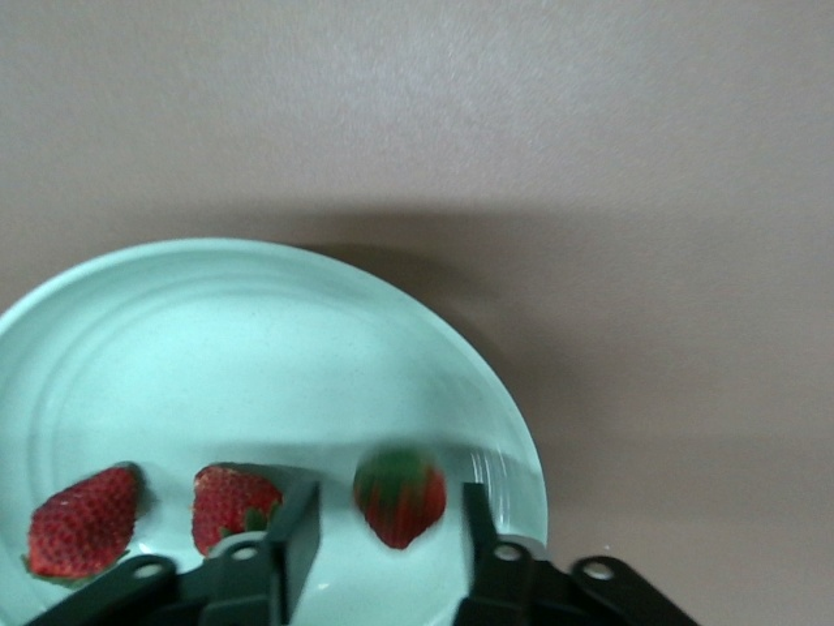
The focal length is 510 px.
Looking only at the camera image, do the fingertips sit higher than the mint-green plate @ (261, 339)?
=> No.
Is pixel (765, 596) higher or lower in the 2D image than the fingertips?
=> Pixel (765, 596) is lower in the 2D image.
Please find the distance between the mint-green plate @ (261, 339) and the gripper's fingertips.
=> Distance is 2.8 inches.
